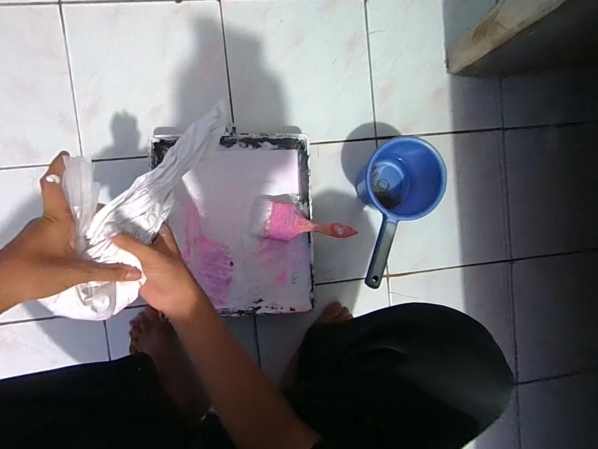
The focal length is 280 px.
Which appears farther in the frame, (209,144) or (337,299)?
(337,299)

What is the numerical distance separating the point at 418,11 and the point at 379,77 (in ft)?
0.51

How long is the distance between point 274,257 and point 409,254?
0.33 meters

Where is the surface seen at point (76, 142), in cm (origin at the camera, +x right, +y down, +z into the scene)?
(-43.3, -15.9, 54.6)

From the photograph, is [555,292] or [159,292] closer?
[159,292]

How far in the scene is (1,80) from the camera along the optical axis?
0.53 meters

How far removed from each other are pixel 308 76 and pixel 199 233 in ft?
1.29

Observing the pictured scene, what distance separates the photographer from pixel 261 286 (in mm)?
561

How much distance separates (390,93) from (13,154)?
0.76m

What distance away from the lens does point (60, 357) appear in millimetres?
555

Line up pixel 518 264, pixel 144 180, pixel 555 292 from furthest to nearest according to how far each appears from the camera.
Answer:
pixel 518 264
pixel 555 292
pixel 144 180

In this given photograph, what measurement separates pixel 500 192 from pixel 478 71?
0.27 meters

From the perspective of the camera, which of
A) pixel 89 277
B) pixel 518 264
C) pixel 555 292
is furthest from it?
pixel 518 264

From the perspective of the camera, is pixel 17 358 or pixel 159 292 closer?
pixel 159 292

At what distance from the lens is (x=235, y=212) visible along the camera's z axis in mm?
566

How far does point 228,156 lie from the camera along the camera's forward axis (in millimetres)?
558

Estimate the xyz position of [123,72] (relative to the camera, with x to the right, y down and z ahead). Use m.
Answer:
(-0.343, -0.296, 0.550)

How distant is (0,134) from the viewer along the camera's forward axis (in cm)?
53.2

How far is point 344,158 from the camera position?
61.0 cm

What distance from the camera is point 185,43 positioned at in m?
0.56

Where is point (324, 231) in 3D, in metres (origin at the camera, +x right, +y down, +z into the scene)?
(0.045, 0.013, 0.511)

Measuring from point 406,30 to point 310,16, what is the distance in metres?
0.21

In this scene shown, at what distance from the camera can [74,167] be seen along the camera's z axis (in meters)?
0.31
